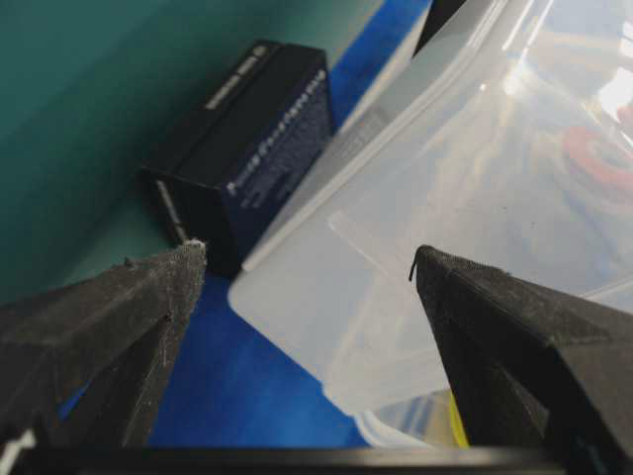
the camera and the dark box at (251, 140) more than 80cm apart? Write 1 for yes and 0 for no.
0
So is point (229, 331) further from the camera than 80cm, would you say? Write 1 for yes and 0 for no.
0
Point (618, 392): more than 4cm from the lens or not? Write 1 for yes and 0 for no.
1
